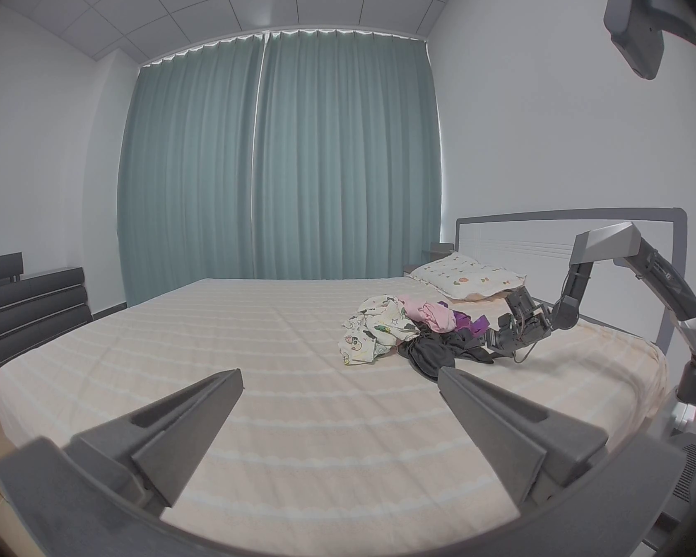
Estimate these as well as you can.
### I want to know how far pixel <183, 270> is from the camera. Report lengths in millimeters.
~1751 mm

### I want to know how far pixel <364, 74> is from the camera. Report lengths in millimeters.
~1520 mm

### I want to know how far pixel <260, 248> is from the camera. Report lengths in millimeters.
~1773 mm

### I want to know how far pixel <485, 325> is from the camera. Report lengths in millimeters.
~627 mm

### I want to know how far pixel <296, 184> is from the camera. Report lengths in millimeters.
~1691 mm

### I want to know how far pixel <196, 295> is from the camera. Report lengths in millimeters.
~1024 mm

